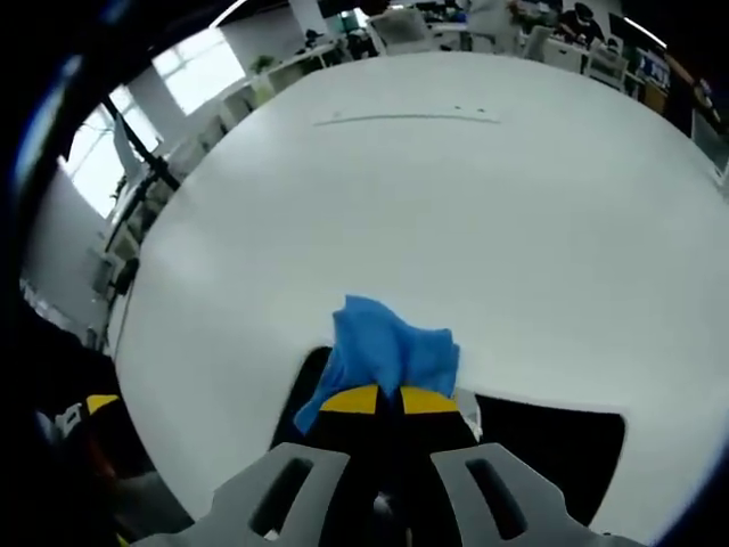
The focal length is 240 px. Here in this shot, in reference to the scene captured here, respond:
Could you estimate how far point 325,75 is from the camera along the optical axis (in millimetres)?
589

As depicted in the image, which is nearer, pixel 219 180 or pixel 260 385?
pixel 260 385

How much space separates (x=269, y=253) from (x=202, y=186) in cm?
35.7

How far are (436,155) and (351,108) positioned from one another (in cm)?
23.2

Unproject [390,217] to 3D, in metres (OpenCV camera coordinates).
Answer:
(0.011, -0.052, 0.197)

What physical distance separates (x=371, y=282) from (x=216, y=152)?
2.076 feet

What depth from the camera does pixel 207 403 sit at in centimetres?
15.7

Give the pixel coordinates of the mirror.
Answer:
(547, 450)

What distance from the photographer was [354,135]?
0.28m

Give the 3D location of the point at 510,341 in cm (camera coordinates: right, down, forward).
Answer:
(8.3, 3.8, 12.9)

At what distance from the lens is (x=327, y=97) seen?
41.9 centimetres

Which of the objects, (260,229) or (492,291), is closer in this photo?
(492,291)

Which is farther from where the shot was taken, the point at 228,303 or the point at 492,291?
the point at 228,303

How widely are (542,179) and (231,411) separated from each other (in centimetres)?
35.0

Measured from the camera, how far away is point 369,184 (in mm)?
224

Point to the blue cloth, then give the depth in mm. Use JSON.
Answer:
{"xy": [391, 353], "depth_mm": 113}

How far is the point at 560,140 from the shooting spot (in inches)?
7.80

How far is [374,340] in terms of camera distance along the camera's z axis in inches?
4.68

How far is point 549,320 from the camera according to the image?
0.13 m
